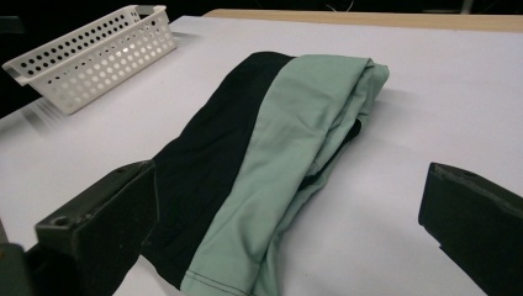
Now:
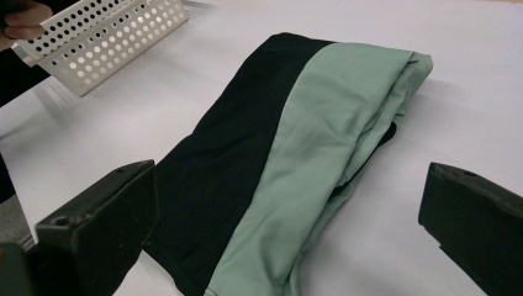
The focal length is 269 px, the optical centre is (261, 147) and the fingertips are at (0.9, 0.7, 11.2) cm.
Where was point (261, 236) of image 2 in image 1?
[240, 216]
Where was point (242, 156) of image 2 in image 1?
[223, 150]
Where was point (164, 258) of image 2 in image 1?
[146, 247]
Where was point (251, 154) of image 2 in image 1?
[231, 148]
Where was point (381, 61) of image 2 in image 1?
[343, 66]
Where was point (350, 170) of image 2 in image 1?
[321, 160]
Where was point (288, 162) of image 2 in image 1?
[265, 153]
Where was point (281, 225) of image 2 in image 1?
[258, 206]
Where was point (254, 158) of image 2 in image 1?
[234, 151]
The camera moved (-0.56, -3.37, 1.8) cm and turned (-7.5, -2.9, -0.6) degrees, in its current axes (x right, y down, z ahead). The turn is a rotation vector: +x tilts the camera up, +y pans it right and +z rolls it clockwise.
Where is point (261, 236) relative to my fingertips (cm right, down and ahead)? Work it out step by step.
In image 1: (240, 216)
Lens distortion: small
Corrected for the turn = (240, 216) rotated by (7.5, 2.9, 0.6) degrees = (253, 179)
Parallax in y = 179 - 236 = -57 px
Pixels from centre = 179 - 147 = 32 px
Depth = (focal length · move down - pixels from centre · move ahead) / parallax = (269 · (-3.37) - 32 · 1.8) / (-57) = (-906.53 - 57.6) / (-57) = -964.13 / (-57) = 16.9 cm
Right of the camera = (x - centre x) · depth / focal length = (261 - 261) · 16.9 / 269 = 0.0 cm
Down from the camera = (y - centre y) · depth / focal length = (236 - 147) · 16.9 / 269 = 5.6 cm
Offset = (right, down, depth) - fingertips = (0.0, 5.6, 16.9) - (0.9, 0.7, 11.2) = (-0.9, 4.9, 5.7) cm
Is that point where the fingertips would close? no
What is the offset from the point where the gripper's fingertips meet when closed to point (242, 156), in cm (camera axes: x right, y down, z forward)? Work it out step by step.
In image 1: (223, 150)
Lens distortion: small
Corrected for the turn = (223, 150) rotated by (7.5, 2.9, 0.6) degrees = (237, 114)
Parallax in y = 114 - 156 = -42 px
Pixels from centre = 114 - 147 = -33 px
Depth = (focal length · move down - pixels from centre · move ahead) / parallax = (269 · (-3.37) - (-33) · 1.8) / (-42) = (-906.53 - (-59.4)) / (-42) = -847.13 / (-42) = 20.2 cm
Right of the camera = (x - centre x) · depth / focal length = (242 - 261) · 20.2 / 269 = -1.4 cm
Down from the camera = (y - centre y) · depth / focal length = (156 - 147) · 20.2 / 269 = 0.7 cm
Offset = (right, down, depth) - fingertips = (-1.4, 0.7, 20.2) - (0.9, 0.7, 11.2) = (-2.3, 0.0, 9.0) cm
Is that point where the fingertips would close? no
